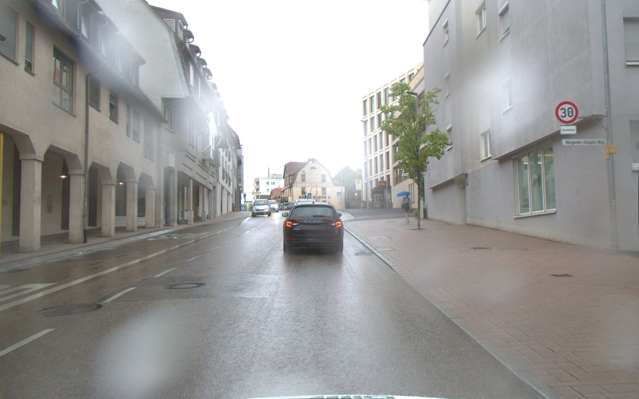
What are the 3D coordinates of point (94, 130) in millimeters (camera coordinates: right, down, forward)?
(-9419, -2575, 21982)

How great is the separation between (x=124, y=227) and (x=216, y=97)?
78.1 ft

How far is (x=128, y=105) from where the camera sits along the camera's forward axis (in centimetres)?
2655

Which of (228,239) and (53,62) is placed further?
(228,239)

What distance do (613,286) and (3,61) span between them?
16.1 m

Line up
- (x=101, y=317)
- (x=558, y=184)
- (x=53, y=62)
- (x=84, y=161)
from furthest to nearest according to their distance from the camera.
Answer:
(x=84, y=161) > (x=53, y=62) > (x=558, y=184) > (x=101, y=317)

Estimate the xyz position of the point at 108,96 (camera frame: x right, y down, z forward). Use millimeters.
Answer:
(-9524, -4190, 23721)

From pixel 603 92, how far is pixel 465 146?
12129 mm

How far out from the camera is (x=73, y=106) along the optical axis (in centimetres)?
2025

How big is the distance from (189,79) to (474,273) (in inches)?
1038

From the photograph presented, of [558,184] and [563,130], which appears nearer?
[563,130]

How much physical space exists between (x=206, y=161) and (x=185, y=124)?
21.6ft

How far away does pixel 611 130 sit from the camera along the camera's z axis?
13.6m

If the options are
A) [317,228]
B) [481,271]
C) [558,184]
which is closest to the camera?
[481,271]

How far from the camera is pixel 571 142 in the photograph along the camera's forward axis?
1370 cm

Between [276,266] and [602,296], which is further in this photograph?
[276,266]

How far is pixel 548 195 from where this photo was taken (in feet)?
60.1

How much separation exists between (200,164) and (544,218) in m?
26.7

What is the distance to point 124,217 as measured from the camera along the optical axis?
32.3m

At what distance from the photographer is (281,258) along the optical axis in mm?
14248

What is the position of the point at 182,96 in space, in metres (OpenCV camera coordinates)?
(-8.52, -5.69, 32.13)

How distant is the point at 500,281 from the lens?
10.1 metres

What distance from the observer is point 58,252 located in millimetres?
17430
